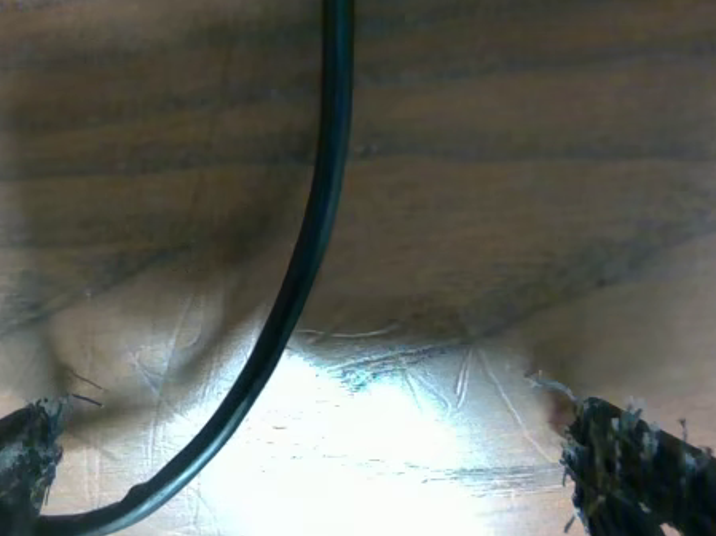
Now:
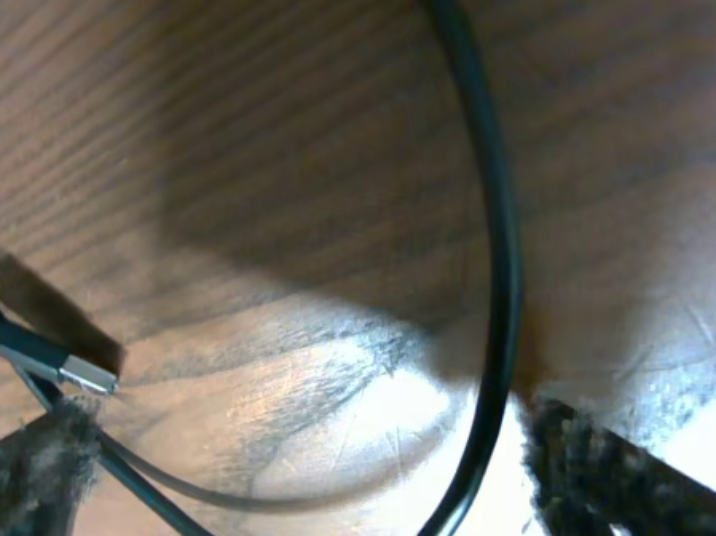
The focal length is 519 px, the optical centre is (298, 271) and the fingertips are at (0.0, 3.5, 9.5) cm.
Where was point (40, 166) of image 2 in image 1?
out of view
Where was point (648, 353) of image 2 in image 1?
[339, 326]
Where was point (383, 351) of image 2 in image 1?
[99, 271]
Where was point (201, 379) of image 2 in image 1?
out of view
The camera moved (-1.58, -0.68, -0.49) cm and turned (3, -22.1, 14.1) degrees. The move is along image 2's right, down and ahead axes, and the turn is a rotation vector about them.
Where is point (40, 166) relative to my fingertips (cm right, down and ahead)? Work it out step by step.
Match in image 1: out of view, so can't triangulate
Estimated depth ≈ 12.0 cm
Right of the camera = (x − centre x) × depth / focal length = (40 − 298) × 12.0 / 519 = -6.0 cm
Down from the camera = (y − centre y) × depth / focal length = (166 − 271) × 12.0 / 519 = -2.4 cm
From the fingertips = (right, down, depth) − fingertips = (-6.0, -2.4, 12.0) − (0.0, 3.5, 9.5) = (-6.0, -5.9, 2.5) cm
Between the fingers? no
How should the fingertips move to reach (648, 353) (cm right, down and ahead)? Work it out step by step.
Match in image 1: (339, 326)
Lens distortion: small
Corrected for the turn = (339, 326) rotated by (-3, 22.1, -14.1) degrees = (575, 322)
Disparity in x = 575 − 648 = -73 px
Pixels from centre = 575 − 298 = 277 px
Depth = (focal length × move right − pixels from centre × move ahead) / disparity = (519 × (-1.58) − 277 × (-0.49)) / (-73) = (-820.02 − (-135.73)) / (-73) = -684.29 / (-73) = 9.4 cm
Right of the camera = (x − centre x) × depth / focal length = (648 − 298) × 9.4 / 519 = 6.3 cm
Down from the camera = (y − centre y) × depth / focal length = (353 − 271) × 9.4 / 519 = 1.5 cm
From the fingertips = (right, down, depth) − fingertips = (6.3, 1.5, 9.4) − (0.0, 3.5, 9.5) = (6.3, -2.0, -0.1) cm
Between the fingers? no
